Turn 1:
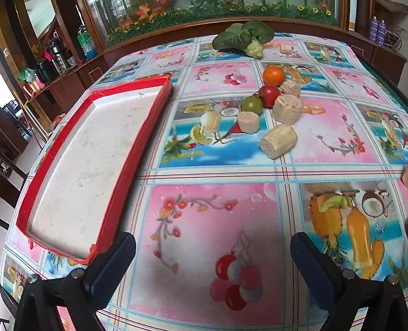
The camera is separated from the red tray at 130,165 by 18 centimetres.
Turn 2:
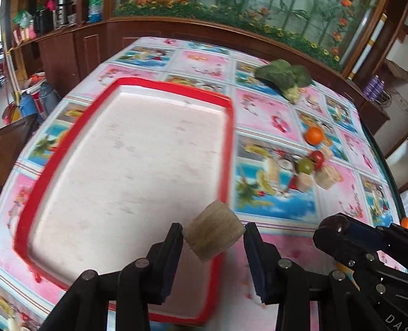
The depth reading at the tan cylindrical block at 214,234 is 10 centimetres.
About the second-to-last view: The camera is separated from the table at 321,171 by 16 centimetres.
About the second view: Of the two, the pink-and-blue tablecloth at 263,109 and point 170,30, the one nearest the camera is the pink-and-blue tablecloth at 263,109.
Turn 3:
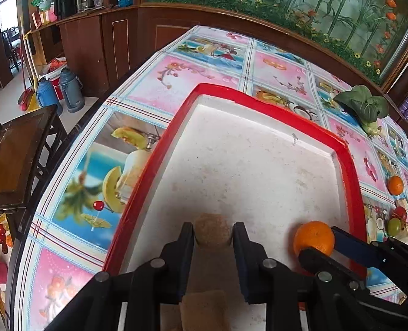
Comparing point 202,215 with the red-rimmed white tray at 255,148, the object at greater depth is the red-rimmed white tray at 255,148.
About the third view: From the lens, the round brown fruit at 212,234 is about 10 centimetres away.
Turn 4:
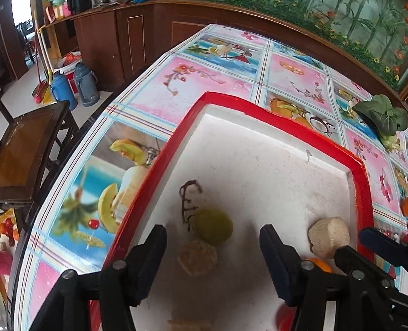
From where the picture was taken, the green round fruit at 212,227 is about 12 centimetres away.
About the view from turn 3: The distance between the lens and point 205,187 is 15 centimetres.
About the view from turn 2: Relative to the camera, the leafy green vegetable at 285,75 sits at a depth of 36 centimetres.
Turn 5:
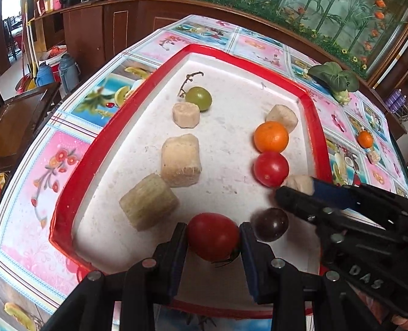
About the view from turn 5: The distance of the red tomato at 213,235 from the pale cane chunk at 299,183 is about 9 centimetres.
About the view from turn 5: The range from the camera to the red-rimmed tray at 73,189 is 10 centimetres.
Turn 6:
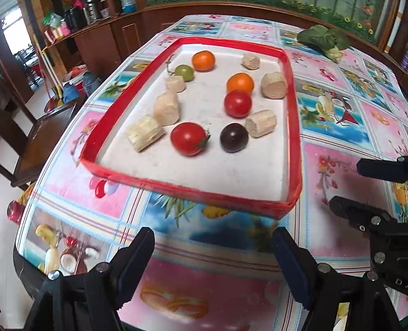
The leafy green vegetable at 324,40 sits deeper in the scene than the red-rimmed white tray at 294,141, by 15 centimetres.
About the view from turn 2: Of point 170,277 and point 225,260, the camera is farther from point 225,260.
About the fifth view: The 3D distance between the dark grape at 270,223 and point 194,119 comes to 11 centimetres.
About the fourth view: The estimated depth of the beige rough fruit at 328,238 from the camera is 11 centimetres.
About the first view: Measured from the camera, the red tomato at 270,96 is 21 centimetres away.
